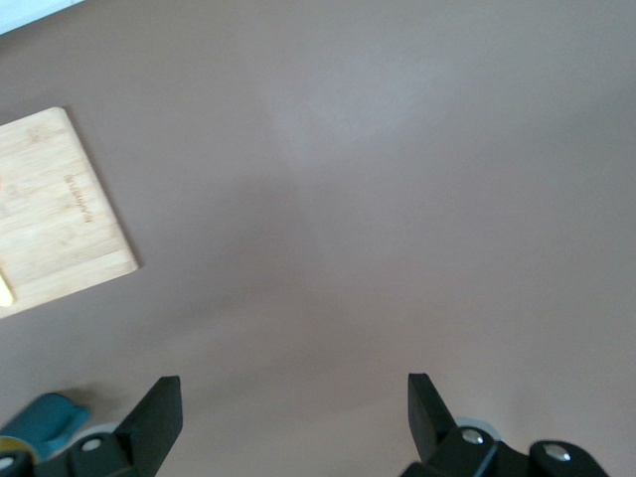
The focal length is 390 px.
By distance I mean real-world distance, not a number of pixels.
Operator: Report the point-to-point distance between point (181, 452) and point (386, 156). A rough figure will do.
Robot: 580 millimeters
Operator: Give me the depth of point (29, 95). A rough figure will do.
Robot: 503 millimeters
Operator: depth from camera for point (538, 96)
A rough figure will do.
Robot: 530 millimeters
Operator: Roughly how far is point (465, 261) from point (212, 334) in the actual scene? A rough figure will do.
Robot: 402 millimeters
Operator: I'd like to know the distance between point (538, 96) and point (316, 53). A rough figure will do.
Robot: 312 millimeters
Operator: Report the depth value at point (316, 53). A rough figure will do.
Robot: 506 millimeters
